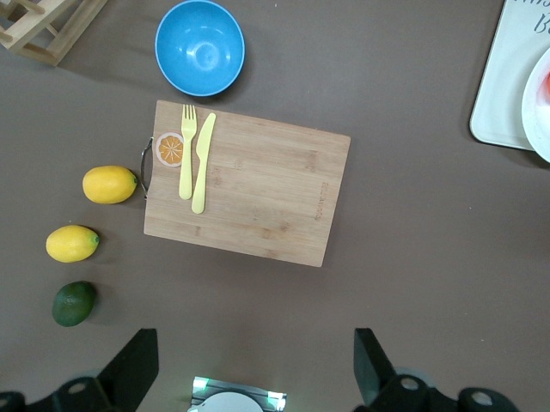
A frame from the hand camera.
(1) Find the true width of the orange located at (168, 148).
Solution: 0.046 m
